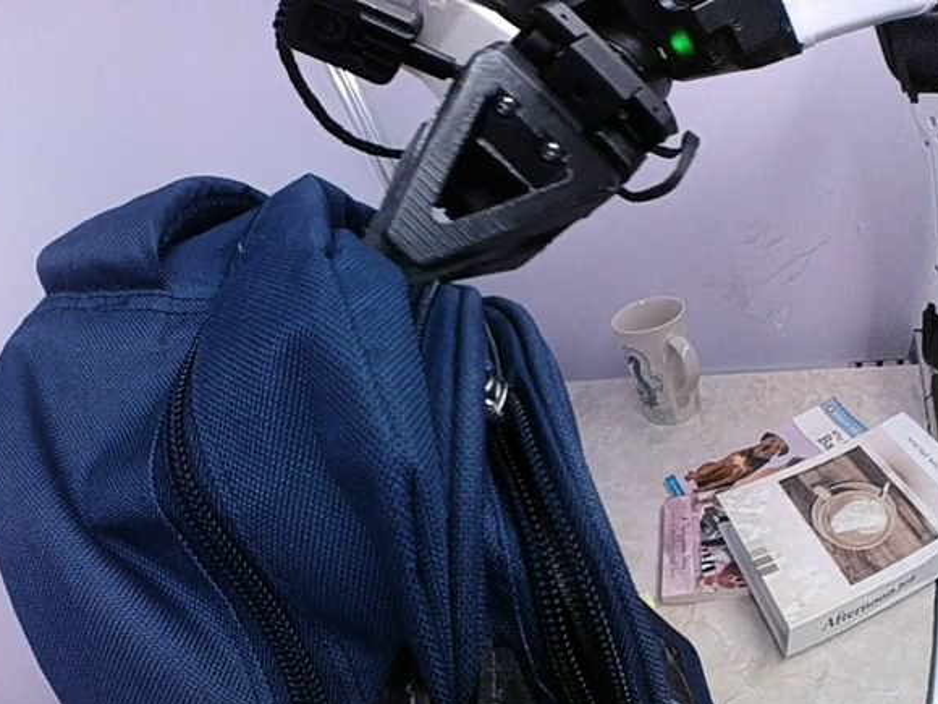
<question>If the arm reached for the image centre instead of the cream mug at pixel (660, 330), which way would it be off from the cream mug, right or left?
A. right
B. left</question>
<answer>B</answer>
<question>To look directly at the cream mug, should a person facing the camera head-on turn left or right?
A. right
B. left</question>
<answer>B</answer>
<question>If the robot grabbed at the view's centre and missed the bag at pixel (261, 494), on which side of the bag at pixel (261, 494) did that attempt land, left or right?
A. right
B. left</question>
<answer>A</answer>
